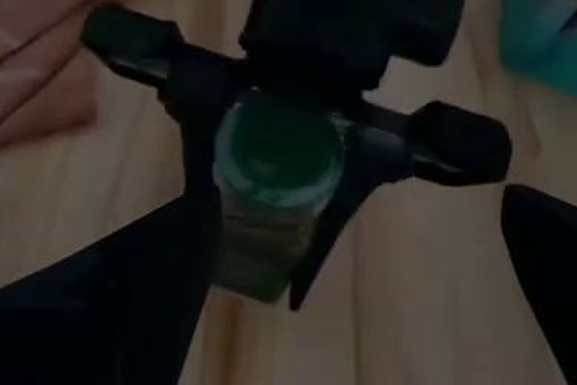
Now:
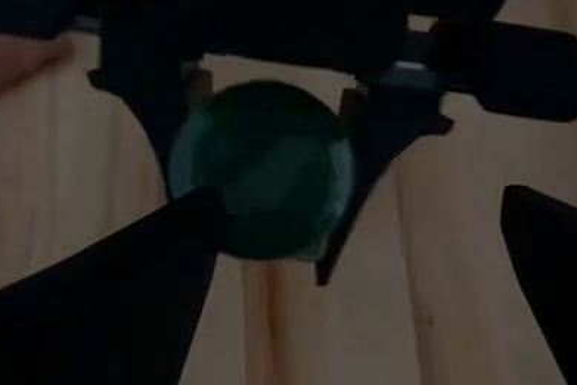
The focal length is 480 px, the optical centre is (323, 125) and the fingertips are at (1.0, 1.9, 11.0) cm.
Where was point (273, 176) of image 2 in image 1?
[286, 166]
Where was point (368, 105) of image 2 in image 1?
[350, 152]
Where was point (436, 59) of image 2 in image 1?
[408, 135]
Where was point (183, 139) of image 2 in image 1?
[223, 132]
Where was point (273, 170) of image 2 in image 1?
[287, 162]
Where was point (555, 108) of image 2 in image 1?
[487, 167]
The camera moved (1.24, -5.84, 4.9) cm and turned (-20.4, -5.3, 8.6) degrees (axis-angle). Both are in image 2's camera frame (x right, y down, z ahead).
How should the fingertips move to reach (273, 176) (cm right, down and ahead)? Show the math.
In image 1: (286, 166)
Lens distortion: small
With the camera's turn undone = (286, 166) rotated by (20.4, 5.3, -8.6) degrees = (324, -6)
Disparity in y = -6 - 176 = -182 px
Pixels from centre = -6 - 125 = -131 px
Depth = (focal length * move down - pixels from centre * move ahead) / disparity = (480 * (-5.84) - (-131) * 4.9) / (-182) = (-2803.2 - (-641.9)) / (-182) = -2161.3 / (-182) = 11.9 cm
Right of the camera = (x - centre x) * depth / focal length = (273 - 323) * 11.9 / 480 = -1.2 cm
Down from the camera = (y - centre y) * depth / focal length = (176 - 125) * 11.9 / 480 = 1.3 cm
Offset = (right, down, depth) - fingertips = (-1.2, 1.3, 11.9) - (1.0, 1.9, 11.0) = (-2.2, -0.6, 0.9) cm
Between the fingers? maybe
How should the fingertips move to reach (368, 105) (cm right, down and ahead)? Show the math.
In image 1: (350, 152)
Lens distortion: small
With the camera's turn undone = (350, 152) rotated by (20.4, 5.3, -8.6) degrees = (388, -32)
Disparity in y = -32 - 105 = -137 px
Pixels from centre = -32 - 125 = -157 px
Depth = (focal length * move down - pixels from centre * move ahead) / disparity = (480 * (-5.84) - (-157) * 4.9) / (-137) = (-2803.2 - (-769.3)) / (-137) = -2033.9 / (-137) = 14.8 cm
Right of the camera = (x - centre x) * depth / focal length = (368 - 323) * 14.8 / 480 = 1.4 cm
Down from the camera = (y - centre y) * depth / focal length = (105 - 125) * 14.8 / 480 = -0.6 cm
Offset = (right, down, depth) - fingertips = (1.4, -0.6, 14.8) - (1.0, 1.9, 11.0) = (0.4, -2.5, 3.8) cm
Between the fingers? no
